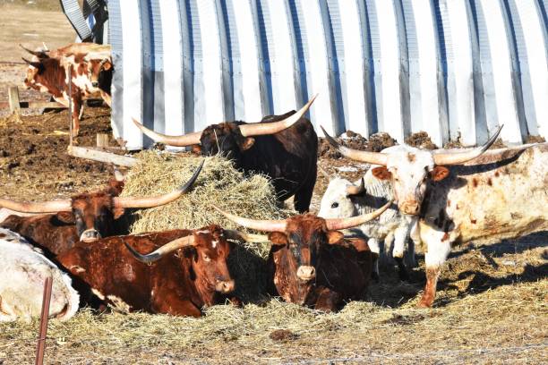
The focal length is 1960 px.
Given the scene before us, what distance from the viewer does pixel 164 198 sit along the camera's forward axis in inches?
699

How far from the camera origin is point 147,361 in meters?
13.2

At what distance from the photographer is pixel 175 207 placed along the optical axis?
18172 mm

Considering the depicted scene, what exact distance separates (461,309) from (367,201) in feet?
12.4

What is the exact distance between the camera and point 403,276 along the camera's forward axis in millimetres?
19500

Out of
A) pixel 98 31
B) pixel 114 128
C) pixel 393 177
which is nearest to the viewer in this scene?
pixel 393 177

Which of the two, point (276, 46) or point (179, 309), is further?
point (276, 46)

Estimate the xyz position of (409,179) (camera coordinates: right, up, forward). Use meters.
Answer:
(1.20, 0.03, 17.36)

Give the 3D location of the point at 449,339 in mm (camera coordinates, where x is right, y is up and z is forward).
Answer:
(1266, -1131, 14109)

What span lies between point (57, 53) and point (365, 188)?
1604cm

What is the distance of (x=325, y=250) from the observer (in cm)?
1741

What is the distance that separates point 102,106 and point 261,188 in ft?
59.6

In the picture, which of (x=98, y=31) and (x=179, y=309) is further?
(x=98, y=31)

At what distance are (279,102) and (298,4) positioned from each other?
1.92 meters

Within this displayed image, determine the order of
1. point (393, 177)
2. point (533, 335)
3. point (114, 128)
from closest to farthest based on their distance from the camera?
point (533, 335)
point (393, 177)
point (114, 128)

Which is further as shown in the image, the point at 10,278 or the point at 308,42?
the point at 308,42

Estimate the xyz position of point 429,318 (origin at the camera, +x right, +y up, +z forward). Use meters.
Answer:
(1.24, -1.09, 15.67)

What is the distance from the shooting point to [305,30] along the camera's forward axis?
1226 inches

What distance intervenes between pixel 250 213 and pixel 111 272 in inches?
90.2

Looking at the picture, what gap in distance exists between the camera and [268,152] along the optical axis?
72.3 ft

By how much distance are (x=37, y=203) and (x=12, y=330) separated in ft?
12.9

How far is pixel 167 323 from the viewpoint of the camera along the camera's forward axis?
50.1ft

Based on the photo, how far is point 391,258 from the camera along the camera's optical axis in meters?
20.7
